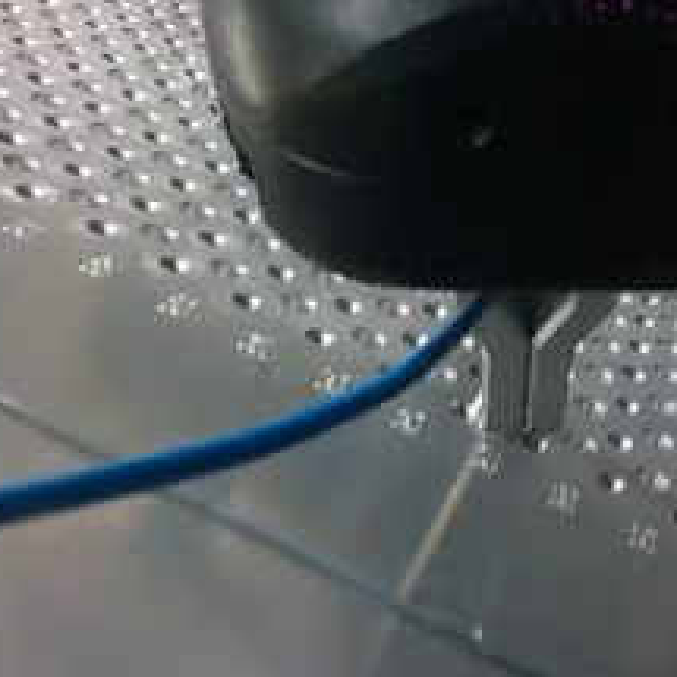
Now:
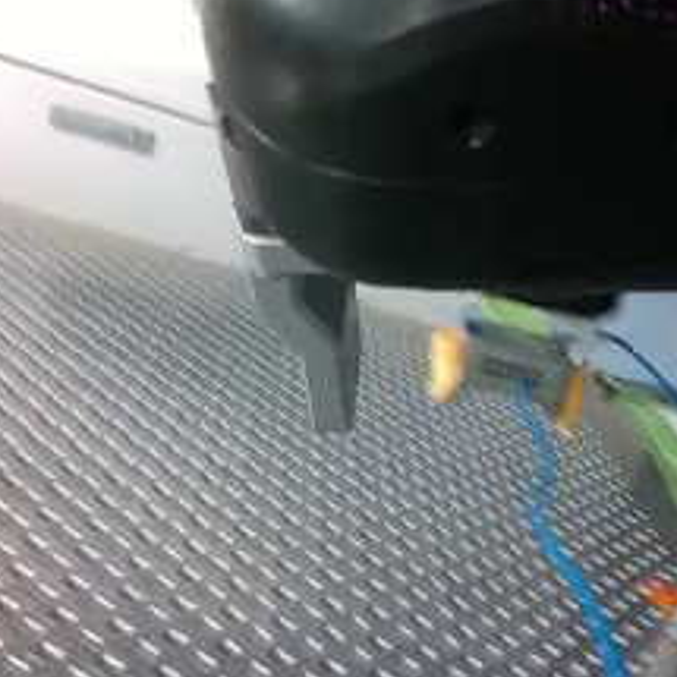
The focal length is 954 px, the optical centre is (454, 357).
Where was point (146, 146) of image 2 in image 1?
out of view
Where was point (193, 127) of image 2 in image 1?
out of view
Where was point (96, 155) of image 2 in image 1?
out of view
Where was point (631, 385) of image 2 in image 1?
out of view
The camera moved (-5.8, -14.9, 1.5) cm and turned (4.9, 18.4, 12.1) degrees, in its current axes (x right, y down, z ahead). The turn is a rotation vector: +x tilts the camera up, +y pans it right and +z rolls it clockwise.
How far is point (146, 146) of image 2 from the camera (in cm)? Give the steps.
In image 1: out of view, so can't triangulate
Depth: about 115.5 cm
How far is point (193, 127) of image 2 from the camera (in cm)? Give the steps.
In image 1: out of view, so can't triangulate
Depth: about 114.5 cm
